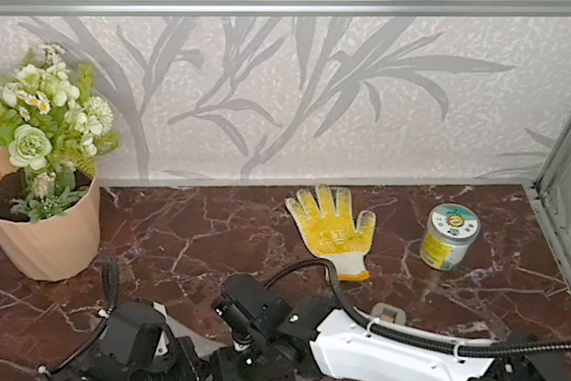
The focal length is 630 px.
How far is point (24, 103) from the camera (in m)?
0.889
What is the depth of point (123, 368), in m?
0.697
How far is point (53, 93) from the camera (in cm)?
92.6
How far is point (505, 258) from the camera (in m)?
1.120
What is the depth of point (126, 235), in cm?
115.7
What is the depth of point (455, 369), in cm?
52.9
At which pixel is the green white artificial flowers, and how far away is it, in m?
(46, 111), 0.917 m
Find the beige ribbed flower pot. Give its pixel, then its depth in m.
(59, 249), 0.983 m
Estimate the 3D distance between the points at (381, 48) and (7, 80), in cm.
60.9
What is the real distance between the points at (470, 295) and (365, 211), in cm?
24.1
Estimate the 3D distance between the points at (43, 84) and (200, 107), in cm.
31.1
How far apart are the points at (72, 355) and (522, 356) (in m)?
0.464
